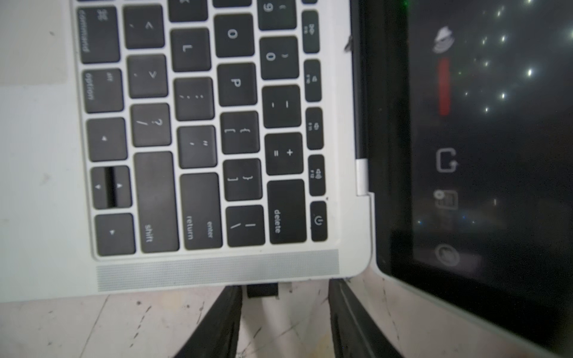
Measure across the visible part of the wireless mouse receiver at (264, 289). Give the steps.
Real span ≈ 1.4 cm
Edge pixels: (246, 291), (278, 289)
Apparent span = √((278 - 246)² + (291 - 289)²) = 32 px
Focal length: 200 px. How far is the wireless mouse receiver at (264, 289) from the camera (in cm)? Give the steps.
Distance from the camera = focal length × real span / apparent span = 200 × 1.4 / 32 = 8.8 cm
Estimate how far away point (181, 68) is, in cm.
8.5
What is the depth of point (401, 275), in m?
0.080
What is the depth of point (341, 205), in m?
0.089
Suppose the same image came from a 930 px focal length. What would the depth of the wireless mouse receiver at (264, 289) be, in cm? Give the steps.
Distance from the camera = focal length × real span / apparent span = 930 × 1.4 / 32 = 40.7 cm
